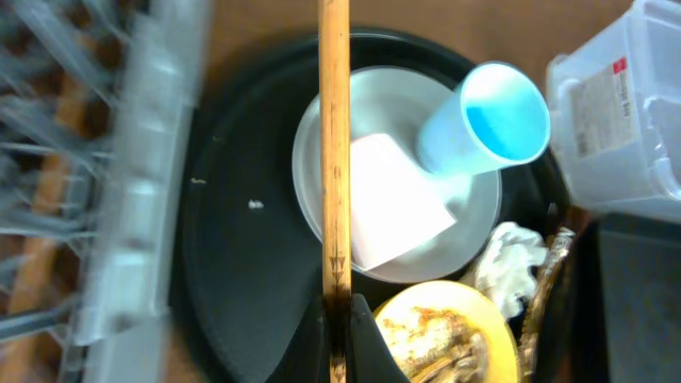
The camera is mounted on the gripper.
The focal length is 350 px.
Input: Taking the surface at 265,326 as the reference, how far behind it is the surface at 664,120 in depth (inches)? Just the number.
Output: 7.1
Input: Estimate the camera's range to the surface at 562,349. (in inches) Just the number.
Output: 11.6
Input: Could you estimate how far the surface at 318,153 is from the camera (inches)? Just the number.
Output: 11.3
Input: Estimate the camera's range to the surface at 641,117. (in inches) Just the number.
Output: 11.0
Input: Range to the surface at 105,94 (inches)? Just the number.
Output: 9.9
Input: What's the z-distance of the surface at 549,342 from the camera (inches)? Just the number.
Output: 11.7
